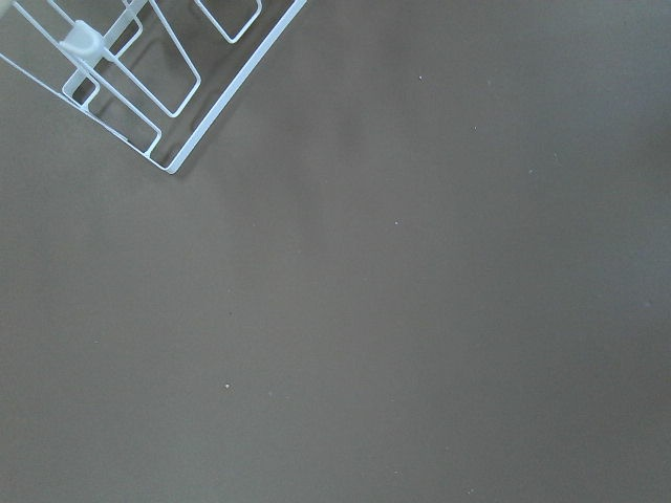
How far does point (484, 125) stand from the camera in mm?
424

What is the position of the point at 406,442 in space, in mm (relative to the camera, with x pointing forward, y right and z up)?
(404, 58, -156)

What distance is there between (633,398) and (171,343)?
389 mm

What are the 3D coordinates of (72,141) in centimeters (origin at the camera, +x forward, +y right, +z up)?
(45.7, -24.7, 10.6)

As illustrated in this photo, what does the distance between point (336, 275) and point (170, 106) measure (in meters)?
0.220

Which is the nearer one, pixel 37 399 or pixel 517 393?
pixel 517 393

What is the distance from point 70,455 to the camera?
1.406ft

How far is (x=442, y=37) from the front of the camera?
1.426 ft

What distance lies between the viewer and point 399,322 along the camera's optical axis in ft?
1.358

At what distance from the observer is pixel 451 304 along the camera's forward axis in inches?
16.20

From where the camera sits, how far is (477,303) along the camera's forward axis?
410mm

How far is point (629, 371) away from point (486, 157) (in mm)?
210

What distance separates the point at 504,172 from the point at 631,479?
268 mm

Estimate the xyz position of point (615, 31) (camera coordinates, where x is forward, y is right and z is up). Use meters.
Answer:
(0.421, 0.243, 0.193)

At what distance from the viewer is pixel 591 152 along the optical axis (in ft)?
1.356

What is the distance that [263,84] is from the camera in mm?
445

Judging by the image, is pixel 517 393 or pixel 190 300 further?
pixel 190 300

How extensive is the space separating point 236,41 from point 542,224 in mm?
319

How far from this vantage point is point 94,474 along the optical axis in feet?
1.394

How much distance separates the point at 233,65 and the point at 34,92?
196 mm
